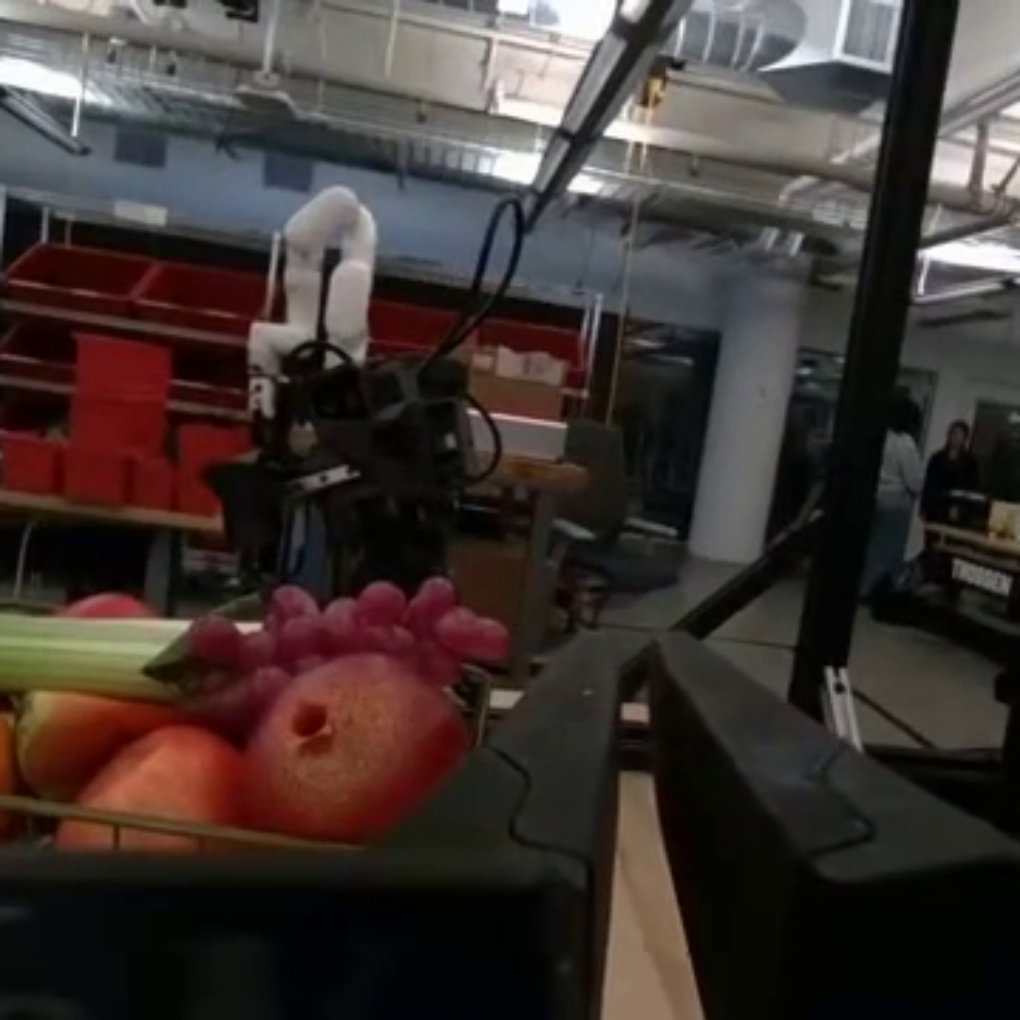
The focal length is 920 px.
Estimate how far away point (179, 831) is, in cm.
29.7
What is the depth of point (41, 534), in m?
2.512
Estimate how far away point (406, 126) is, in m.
4.721
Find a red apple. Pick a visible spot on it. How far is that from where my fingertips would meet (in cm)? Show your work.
Where the fingertips would meet: at (643, 679), depth: about 11.0 cm
Red apple: at (361, 738), depth: about 30.2 cm
Forward = object depth - fingertip depth = 30.2 - 11.0 = 19.2 cm
Right of the fingertips: about -7.5 cm
Down from the fingertips: about 5.3 cm
Distance = sqrt(forward^2 + right^2 + down^2) = sqrt(19.2^2 + (-7.5)^2 + 5.3^2) = 21.3 cm
